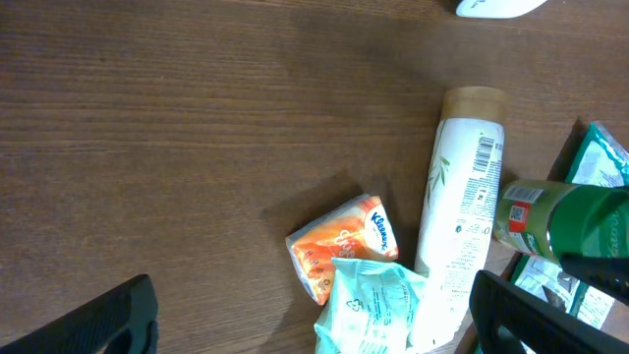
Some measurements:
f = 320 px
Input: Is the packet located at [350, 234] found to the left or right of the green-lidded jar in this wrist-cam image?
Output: Left
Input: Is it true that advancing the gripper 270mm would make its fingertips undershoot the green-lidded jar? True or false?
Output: False
